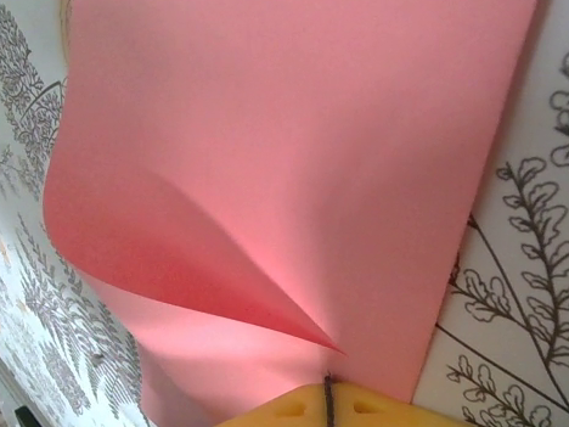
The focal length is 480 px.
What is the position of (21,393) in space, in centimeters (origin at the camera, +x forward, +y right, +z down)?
(48.2, -25.8, 17.7)

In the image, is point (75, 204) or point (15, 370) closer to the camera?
point (75, 204)

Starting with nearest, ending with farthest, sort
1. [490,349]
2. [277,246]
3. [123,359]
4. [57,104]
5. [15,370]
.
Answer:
[490,349]
[277,246]
[57,104]
[123,359]
[15,370]

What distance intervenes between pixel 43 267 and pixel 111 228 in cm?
12.4

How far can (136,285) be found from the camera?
0.124 metres

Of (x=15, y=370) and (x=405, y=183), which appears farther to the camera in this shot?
(x=15, y=370)

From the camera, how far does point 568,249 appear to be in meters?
0.050

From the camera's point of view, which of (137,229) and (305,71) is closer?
(305,71)

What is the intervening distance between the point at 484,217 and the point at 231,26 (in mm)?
50

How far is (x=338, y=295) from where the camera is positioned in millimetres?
80

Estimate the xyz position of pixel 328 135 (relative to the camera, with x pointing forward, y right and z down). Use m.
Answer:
(0.070, 0.007, -0.011)

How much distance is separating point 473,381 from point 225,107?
60mm

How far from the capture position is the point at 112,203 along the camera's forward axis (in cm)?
12.6

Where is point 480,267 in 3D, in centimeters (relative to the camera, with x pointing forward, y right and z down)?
(5.9, 2.5, 0.7)

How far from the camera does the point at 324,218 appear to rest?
77 millimetres

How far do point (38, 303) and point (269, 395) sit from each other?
20.5 cm

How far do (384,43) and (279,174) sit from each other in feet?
0.098

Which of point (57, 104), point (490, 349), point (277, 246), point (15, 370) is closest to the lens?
point (490, 349)

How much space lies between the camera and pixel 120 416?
0.734ft

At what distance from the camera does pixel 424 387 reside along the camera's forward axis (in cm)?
7.4

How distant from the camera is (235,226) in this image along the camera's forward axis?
9.6cm

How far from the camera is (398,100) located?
6.0 cm

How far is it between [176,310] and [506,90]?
93 mm
